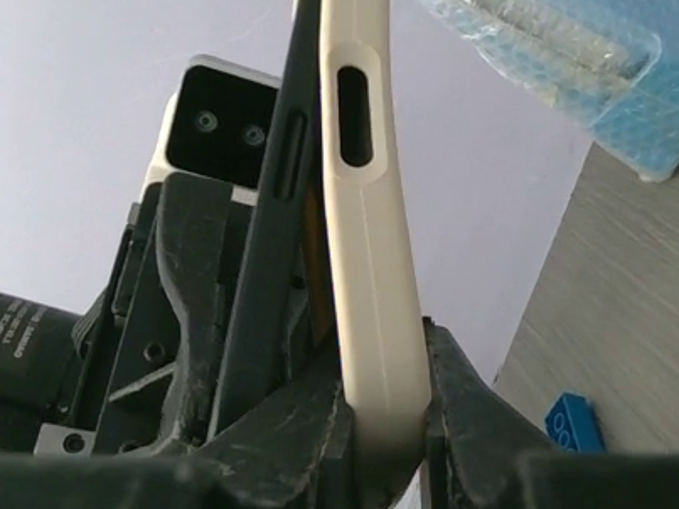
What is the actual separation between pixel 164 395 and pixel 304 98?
0.332ft

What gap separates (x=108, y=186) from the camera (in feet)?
2.27

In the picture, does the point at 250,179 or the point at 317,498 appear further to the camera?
the point at 250,179

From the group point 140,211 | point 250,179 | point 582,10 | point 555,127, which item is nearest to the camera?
point 140,211

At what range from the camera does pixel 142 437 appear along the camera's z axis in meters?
0.21

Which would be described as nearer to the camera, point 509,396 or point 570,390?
point 570,390

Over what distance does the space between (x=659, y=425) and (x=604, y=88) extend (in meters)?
0.21

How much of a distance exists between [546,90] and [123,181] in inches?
15.91

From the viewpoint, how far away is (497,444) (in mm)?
82

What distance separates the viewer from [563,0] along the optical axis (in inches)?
16.74

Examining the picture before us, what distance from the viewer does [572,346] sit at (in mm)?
570

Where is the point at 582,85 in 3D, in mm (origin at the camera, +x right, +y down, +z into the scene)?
(155, -108, 452)

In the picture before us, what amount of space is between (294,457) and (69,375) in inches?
9.19

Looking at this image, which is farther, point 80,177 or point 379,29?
point 80,177

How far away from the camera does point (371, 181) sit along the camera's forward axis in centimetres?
11.8

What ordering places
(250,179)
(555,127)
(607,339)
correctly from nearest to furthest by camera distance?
(250,179), (607,339), (555,127)

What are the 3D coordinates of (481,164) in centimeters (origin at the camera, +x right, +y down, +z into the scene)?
(14.1, -8.9, 70.9)

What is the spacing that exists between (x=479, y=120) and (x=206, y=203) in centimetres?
50.3

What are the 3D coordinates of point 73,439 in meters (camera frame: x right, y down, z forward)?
(-0.080, 0.056, 0.230)

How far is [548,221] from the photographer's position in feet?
2.40

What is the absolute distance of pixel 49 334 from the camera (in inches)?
11.67

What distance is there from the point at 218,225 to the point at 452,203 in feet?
1.68

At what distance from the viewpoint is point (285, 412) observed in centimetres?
9.5
